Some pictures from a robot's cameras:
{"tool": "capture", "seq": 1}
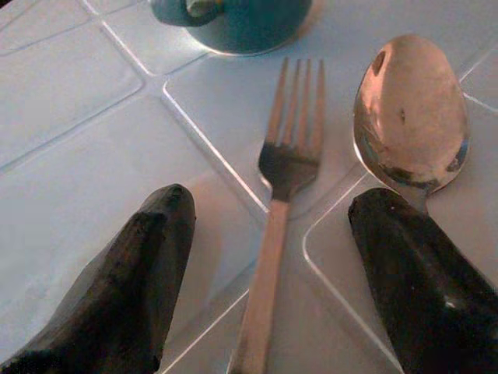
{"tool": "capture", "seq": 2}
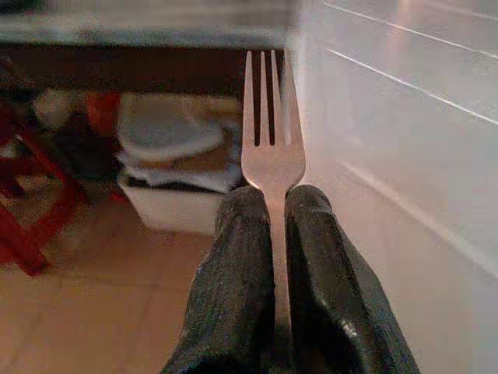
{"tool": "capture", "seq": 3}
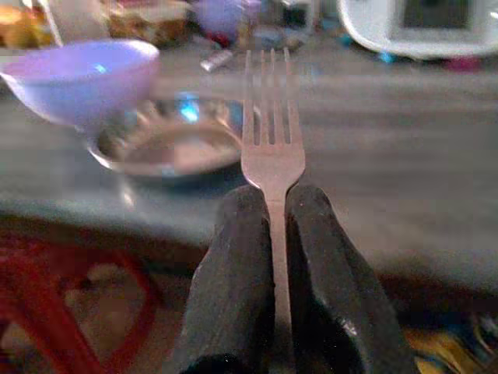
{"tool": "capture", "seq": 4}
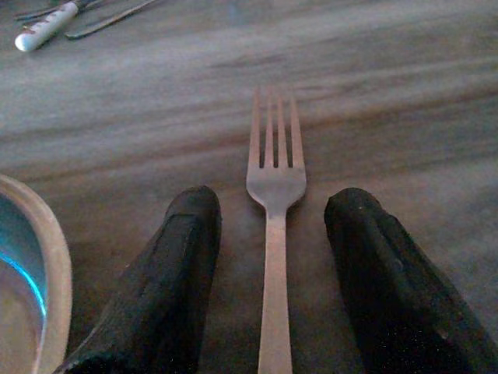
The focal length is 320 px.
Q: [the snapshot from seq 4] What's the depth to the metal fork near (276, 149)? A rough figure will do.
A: The estimated depth of the metal fork near (276, 149) from the camera is 135 mm.
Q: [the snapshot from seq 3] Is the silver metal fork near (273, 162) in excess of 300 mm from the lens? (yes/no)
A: No.
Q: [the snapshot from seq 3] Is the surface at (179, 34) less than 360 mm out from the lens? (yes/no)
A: No.
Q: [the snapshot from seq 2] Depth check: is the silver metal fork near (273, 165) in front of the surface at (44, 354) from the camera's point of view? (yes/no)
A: Yes.
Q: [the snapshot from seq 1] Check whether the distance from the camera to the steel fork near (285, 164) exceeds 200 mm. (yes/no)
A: No.
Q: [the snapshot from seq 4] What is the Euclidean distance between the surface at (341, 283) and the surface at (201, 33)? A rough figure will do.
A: The distance separating the surface at (341, 283) and the surface at (201, 33) is roughly 208 mm.
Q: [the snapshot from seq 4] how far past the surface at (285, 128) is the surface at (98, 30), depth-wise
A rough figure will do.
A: The distance from the camera to the surface at (98, 30) exceeds that to the surface at (285, 128) by 106 mm.
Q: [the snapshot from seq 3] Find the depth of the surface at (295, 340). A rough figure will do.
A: The surface at (295, 340) lies at roughly 70 mm from the camera.
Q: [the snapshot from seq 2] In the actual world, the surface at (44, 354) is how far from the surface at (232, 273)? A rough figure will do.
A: The actual distance between the surface at (44, 354) and the surface at (232, 273) is close to 1016 mm.
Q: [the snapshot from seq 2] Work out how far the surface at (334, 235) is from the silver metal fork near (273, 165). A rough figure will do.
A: Measured in 3D, the distance from the surface at (334, 235) to the silver metal fork near (273, 165) is 47 mm.
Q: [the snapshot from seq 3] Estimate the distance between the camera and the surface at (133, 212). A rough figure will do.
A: The surface at (133, 212) lies at roughly 239 mm from the camera.
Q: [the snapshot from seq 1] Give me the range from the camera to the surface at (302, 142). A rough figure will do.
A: From where the picture was taken, the surface at (302, 142) is about 125 mm away.
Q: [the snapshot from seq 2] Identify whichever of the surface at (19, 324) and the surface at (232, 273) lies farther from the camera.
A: Of the pair the surface at (19, 324) and the surface at (232, 273), the one farther out is the surface at (19, 324).
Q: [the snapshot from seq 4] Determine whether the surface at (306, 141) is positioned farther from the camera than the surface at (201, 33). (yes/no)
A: No.
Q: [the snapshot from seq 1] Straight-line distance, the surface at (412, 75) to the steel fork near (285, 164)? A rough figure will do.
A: The direct distance between the surface at (412, 75) and the steel fork near (285, 164) works out to 56 mm.
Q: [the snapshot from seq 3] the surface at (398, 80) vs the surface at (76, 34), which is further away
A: Comparing the surface at (398, 80) with the surface at (76, 34), the object at greater depth is the surface at (76, 34).
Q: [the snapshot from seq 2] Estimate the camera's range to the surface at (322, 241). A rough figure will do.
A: The range from the camera to the surface at (322, 241) is 67 mm.
